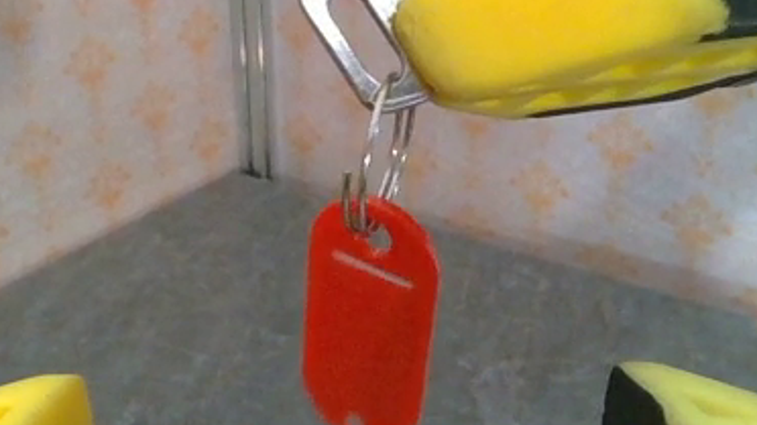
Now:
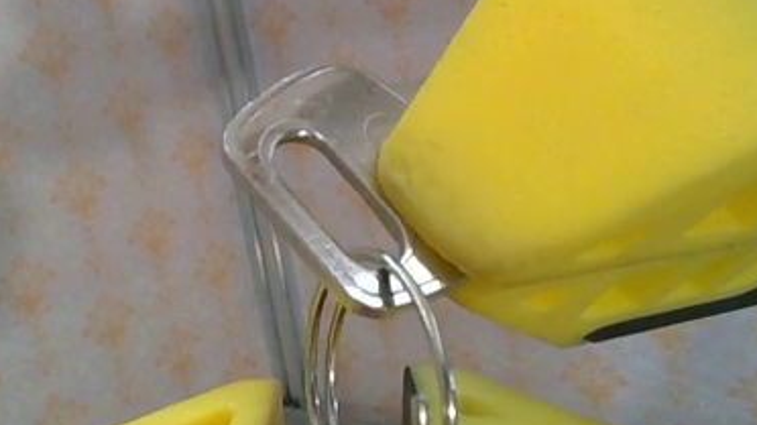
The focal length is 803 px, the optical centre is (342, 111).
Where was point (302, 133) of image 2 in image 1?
moved
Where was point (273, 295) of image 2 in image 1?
[250, 71]
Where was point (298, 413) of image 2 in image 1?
[261, 182]
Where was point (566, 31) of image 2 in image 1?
moved
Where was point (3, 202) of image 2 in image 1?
out of view
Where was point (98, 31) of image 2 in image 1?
out of view
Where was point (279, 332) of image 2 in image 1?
[251, 107]
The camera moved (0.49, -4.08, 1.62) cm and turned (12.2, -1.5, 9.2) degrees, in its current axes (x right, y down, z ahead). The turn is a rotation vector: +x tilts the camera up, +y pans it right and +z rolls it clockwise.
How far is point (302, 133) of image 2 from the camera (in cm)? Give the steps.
Same point in image 1: it moved, so can't triangulate
Estimated depth ≈ 7.3 cm
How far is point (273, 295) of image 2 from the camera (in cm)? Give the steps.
Same point in image 1: (250, 71)
Lens distortion: small
Without the rotation = (250, 71) rotated by (-12.2, 1.5, -9.2) degrees = (279, 256)
Shift in y = 256 - 295 = -39 px
Pixels from centre = 256 - 111 = 145 px
Depth = (focal length × move down - pixels from centre × move ahead) / shift = (803 × (-4.08) - 145 × 1.62) / (-39) = (-3276.24 - 234.9) / (-39) = -3511.14 / (-39) = 90.0 cm
